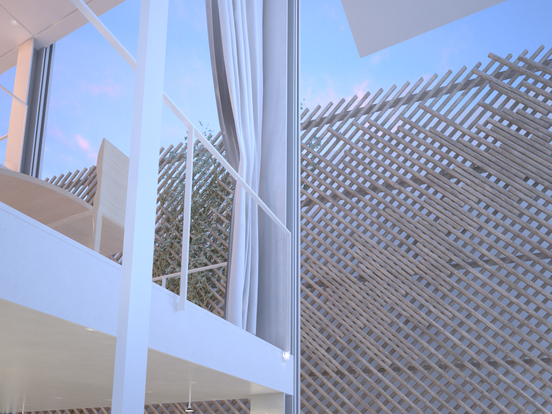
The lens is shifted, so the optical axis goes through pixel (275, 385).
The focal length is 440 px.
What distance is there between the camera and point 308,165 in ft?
13.0

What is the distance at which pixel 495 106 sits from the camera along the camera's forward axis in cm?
451

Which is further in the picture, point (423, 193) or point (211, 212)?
point (211, 212)

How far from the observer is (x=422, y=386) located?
3.27 meters

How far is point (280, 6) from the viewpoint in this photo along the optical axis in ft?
6.67

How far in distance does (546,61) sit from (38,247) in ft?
14.2

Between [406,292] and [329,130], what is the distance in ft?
5.43

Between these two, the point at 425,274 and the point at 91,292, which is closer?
the point at 91,292

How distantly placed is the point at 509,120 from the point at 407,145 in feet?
2.45

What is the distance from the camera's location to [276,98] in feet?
6.43

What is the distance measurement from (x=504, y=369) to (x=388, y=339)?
1.44 metres

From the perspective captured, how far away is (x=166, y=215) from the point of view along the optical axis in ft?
14.3

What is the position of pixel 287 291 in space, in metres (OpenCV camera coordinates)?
(0.04, -0.37, 1.77)

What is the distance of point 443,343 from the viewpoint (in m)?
3.27

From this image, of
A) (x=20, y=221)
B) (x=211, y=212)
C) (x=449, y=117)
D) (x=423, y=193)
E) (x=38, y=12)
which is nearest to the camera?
(x=20, y=221)

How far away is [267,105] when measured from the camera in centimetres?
198

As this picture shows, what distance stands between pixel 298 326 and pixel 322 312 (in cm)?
320

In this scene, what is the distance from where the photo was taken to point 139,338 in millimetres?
250

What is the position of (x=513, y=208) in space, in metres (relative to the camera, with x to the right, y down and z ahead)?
(1.75, -1.30, 3.26)

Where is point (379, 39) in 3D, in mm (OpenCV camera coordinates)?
(740, -2478, 3179)

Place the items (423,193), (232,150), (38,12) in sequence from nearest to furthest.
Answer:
(232,150), (38,12), (423,193)

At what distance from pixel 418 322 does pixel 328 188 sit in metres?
1.42

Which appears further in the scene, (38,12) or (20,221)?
(38,12)
